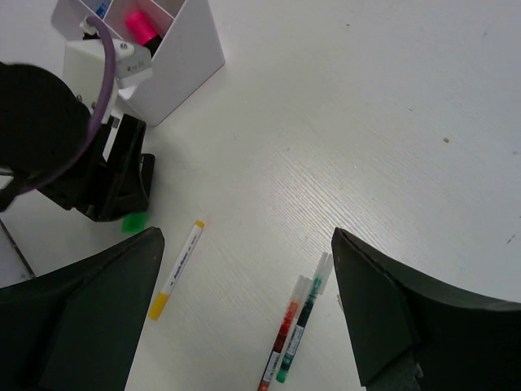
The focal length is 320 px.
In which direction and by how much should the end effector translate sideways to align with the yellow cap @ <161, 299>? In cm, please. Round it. left 11
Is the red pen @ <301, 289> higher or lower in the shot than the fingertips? lower
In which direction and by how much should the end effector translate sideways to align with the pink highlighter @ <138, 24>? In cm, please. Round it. left 15
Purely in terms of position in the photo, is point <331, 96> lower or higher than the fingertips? higher
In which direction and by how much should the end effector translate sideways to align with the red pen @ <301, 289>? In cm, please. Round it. right 5
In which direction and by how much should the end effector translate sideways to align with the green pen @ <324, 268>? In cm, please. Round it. right 8
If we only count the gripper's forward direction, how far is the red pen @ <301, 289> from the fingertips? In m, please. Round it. 0.06
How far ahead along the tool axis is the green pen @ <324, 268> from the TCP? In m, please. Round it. 0.08
